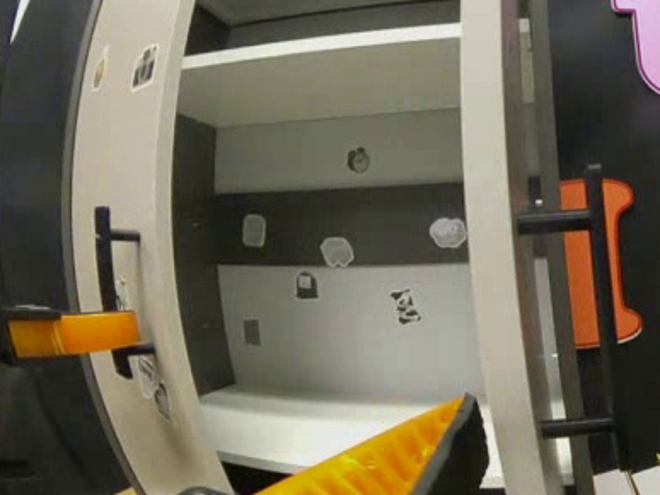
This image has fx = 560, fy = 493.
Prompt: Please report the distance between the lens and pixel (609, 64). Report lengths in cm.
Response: 50.7 centimeters

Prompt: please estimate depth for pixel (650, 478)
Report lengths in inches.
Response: 12.2 inches

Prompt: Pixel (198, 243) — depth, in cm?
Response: 52.5 centimeters

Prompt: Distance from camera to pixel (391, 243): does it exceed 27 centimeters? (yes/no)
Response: Yes

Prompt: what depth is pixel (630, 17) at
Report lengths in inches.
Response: 19.6 inches

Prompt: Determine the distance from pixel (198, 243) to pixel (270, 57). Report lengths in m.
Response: 0.243 meters

